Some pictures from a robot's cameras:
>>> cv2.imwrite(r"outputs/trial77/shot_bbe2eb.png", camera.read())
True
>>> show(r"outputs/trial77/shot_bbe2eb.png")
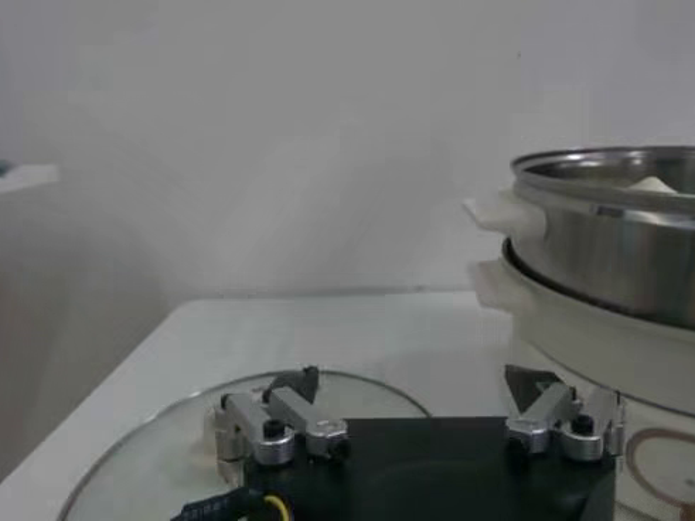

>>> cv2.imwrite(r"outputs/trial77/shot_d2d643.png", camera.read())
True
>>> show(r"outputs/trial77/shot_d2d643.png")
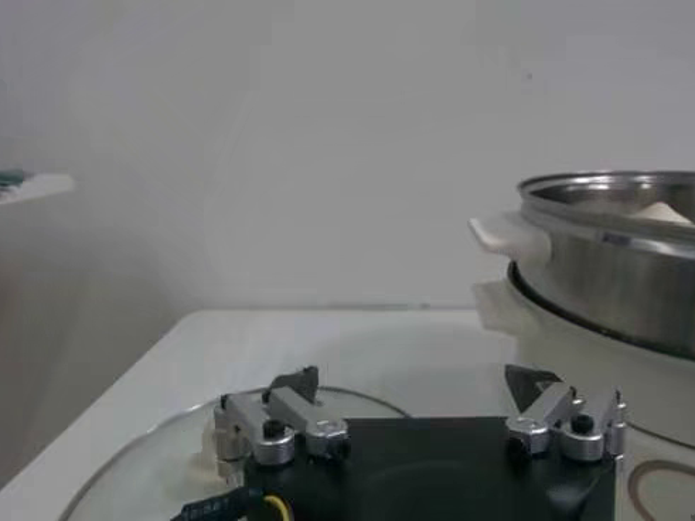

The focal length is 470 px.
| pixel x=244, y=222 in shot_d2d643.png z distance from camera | 68.9 centimeters |
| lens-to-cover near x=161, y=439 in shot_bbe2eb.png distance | 42.1 centimeters |
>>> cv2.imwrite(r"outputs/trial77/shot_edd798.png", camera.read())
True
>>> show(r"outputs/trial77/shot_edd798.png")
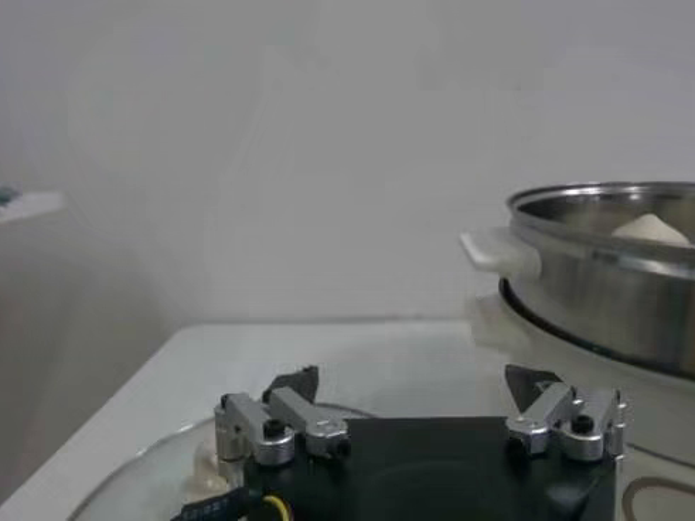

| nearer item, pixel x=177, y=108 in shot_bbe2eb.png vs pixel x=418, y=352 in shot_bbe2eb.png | Pixel x=418, y=352 in shot_bbe2eb.png |
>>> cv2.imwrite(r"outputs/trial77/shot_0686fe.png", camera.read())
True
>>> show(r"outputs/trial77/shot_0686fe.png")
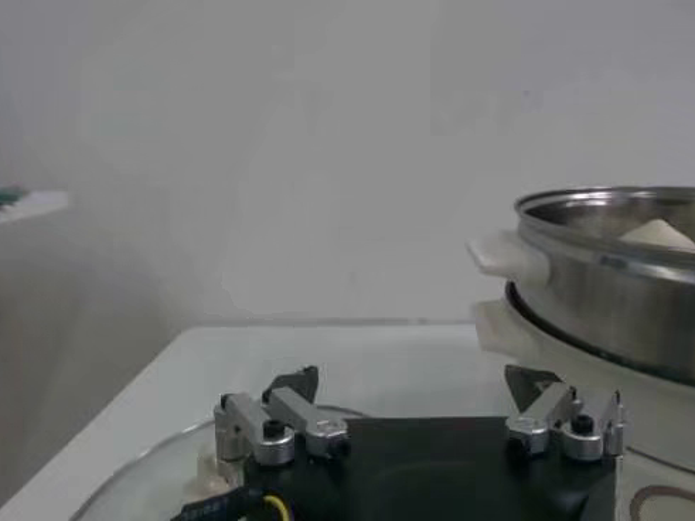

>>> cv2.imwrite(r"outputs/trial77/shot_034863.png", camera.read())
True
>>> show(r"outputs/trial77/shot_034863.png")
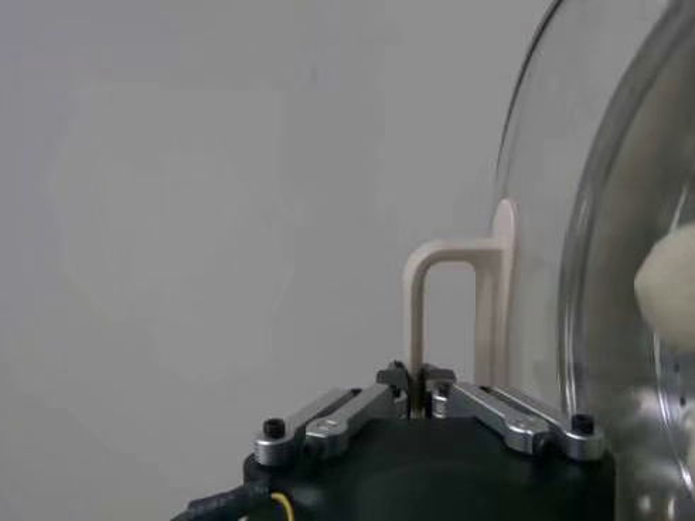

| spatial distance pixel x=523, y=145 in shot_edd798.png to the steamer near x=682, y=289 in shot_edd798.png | 43.2 centimeters |
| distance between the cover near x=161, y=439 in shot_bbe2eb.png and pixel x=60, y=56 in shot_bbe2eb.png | 51.5 centimeters |
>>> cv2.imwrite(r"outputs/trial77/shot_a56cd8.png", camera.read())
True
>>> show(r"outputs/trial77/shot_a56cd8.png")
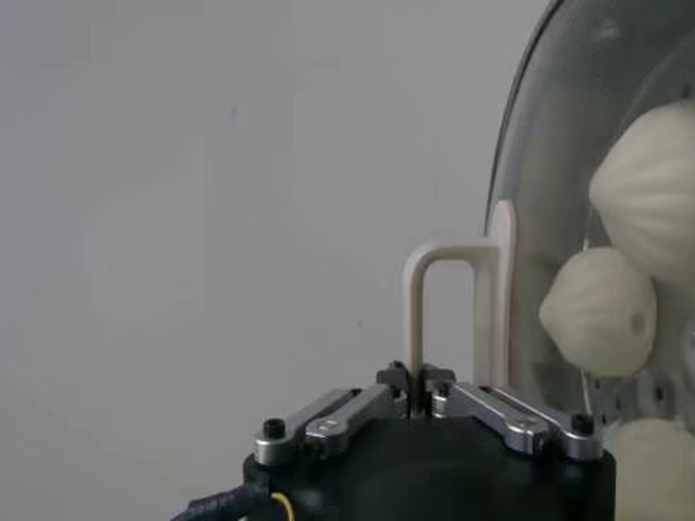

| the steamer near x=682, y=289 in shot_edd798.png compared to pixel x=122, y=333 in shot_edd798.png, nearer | The steamer near x=682, y=289 in shot_edd798.png |
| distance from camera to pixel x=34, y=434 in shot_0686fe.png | 81.5 centimeters |
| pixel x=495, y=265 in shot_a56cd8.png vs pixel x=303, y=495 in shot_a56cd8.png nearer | Pixel x=303, y=495 in shot_a56cd8.png |
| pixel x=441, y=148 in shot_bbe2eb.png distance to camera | 63.3 centimeters |
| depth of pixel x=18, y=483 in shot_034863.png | 60.7 centimeters |
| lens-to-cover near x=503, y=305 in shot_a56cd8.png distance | 22.8 centimeters |
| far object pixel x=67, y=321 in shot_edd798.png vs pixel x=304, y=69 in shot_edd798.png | Pixel x=67, y=321 in shot_edd798.png |
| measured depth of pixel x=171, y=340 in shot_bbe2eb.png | 60.3 centimeters |
